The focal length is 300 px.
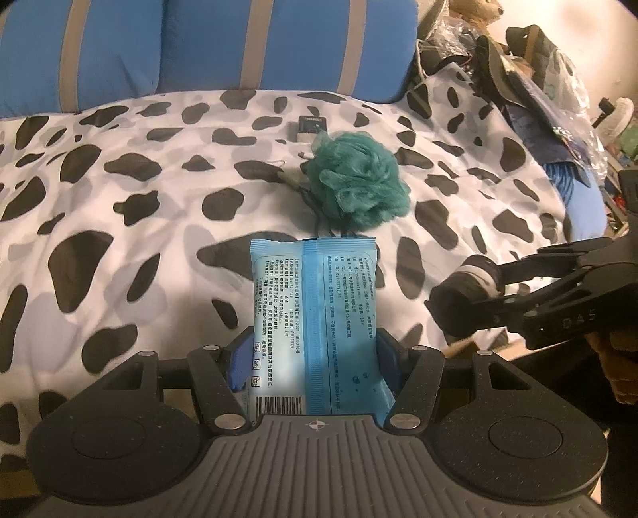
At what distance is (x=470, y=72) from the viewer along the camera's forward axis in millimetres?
559

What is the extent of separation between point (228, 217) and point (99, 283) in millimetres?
161

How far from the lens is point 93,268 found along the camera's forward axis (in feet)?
0.766

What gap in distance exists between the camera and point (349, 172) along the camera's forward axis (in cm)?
29.5

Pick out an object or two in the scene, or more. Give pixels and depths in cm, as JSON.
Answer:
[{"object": "cow-print blanket", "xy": [120, 179], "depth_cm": 31.3}, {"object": "roll", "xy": [467, 295], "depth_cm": 17.7}, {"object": "blue wipes pack", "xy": [315, 323], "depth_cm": 14.0}]

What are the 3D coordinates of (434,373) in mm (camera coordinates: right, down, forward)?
(35, 32, 80)

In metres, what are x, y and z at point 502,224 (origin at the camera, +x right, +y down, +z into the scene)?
(0.322, -0.073, 0.441)

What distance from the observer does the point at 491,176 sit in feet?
1.706

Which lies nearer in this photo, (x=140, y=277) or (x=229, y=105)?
(x=140, y=277)

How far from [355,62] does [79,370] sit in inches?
28.83

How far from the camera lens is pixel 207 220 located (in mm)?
307

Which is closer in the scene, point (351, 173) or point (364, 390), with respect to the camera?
point (364, 390)

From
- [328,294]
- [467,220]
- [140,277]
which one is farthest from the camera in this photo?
[467,220]

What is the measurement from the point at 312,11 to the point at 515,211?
584mm

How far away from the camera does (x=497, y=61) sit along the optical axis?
0.553 m

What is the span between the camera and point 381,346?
127mm

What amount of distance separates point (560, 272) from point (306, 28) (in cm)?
62.4

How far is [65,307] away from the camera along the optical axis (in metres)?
0.203
